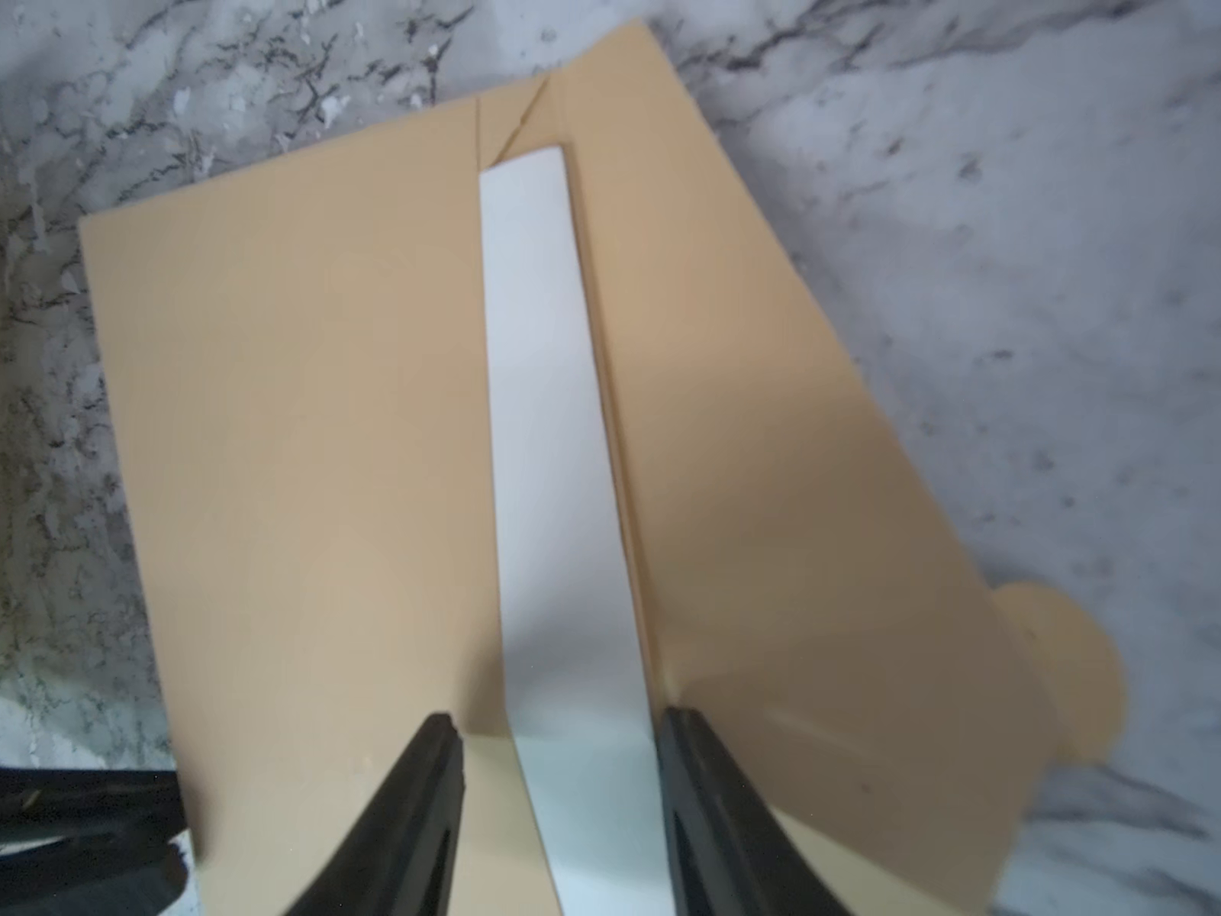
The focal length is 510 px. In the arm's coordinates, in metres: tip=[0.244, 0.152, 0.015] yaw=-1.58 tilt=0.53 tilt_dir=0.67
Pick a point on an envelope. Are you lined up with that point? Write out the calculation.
Envelope: at (287, 288)
Going straight down, the gripper lands at: (550, 747)
Error right in the image ≈ -0.057 m
Error up in the image ≈ 0.082 m
Image right, in the arm's axes = (cos(yaw), sin(yaw)) = (cos(-1.58), sin(-1.58)) = (-0.009, -1.000)
Image up, in the arm's axes = (-sin(yaw), cos(yaw)) = (1.000, -0.009)
Move = error right · image right + error up · image up = -0.057 · (-0.009, -1.000) + 0.082 · (1.000, -0.009) = (0.083, 0.056) m
Goal = tip + move = (0.244, 0.152) + (0.083, 0.056) = (0.327, 0.208) m
Distance to move = √(0.083² + 0.056²) = 0.100 m
Lined up (within 0.02 m)? 0.100 ≥ 0.02, so no
